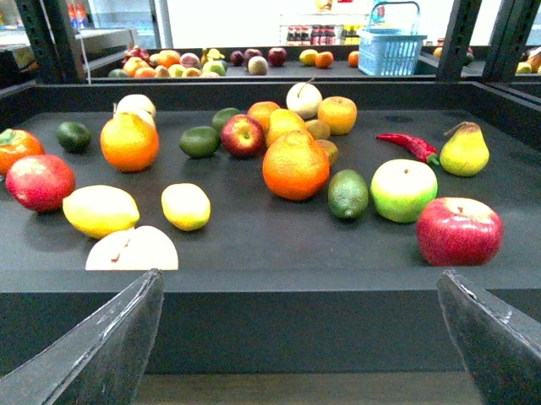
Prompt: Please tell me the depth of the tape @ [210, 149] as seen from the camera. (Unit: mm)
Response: Tape not visible.

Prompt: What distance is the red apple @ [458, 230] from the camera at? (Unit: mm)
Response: 331

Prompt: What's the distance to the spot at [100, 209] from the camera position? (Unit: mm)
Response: 402

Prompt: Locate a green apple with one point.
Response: [403, 190]

